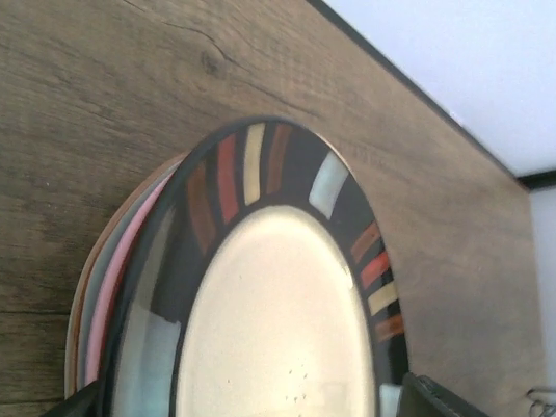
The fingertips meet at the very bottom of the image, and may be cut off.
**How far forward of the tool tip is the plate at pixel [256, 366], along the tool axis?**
About 2.0 in.

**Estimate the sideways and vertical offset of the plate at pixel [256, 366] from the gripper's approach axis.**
Left 0.1 in, down 1.3 in.

